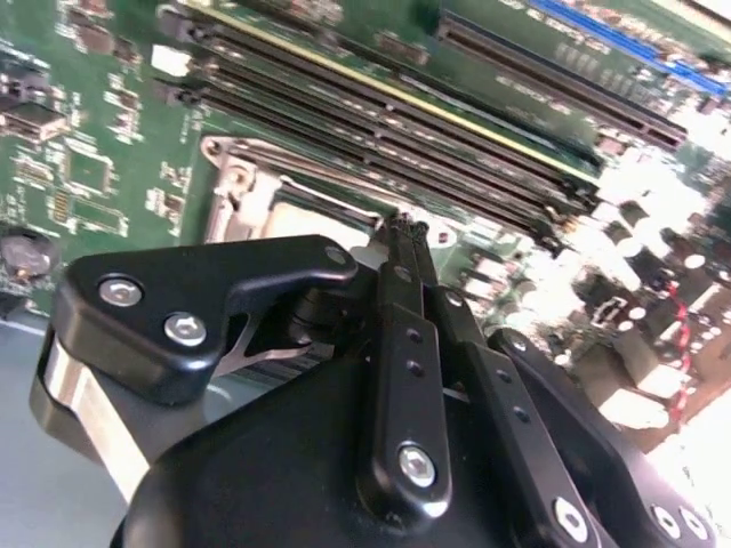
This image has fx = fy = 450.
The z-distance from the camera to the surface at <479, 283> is 19 cm.
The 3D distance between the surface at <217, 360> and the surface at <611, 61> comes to 15 cm.
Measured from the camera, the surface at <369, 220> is 18 cm away.
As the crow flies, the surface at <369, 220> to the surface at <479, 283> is 5 cm.
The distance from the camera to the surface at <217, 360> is 7 cm.
